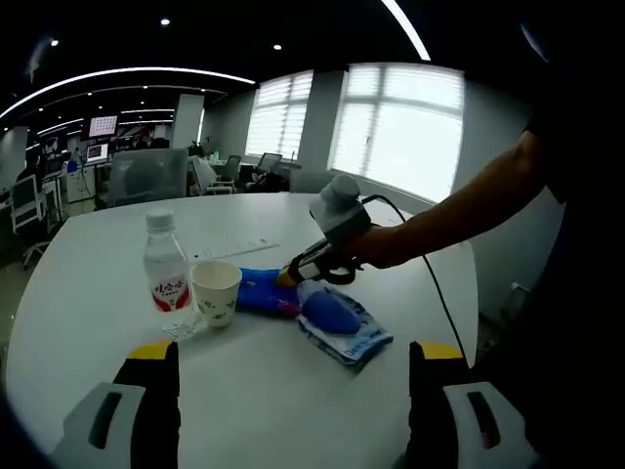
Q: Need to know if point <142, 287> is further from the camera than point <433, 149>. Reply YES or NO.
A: NO
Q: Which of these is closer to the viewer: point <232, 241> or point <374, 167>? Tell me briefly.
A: Closer: point <232, 241>
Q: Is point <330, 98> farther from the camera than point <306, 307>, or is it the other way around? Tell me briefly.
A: Point <330, 98>, by depth.
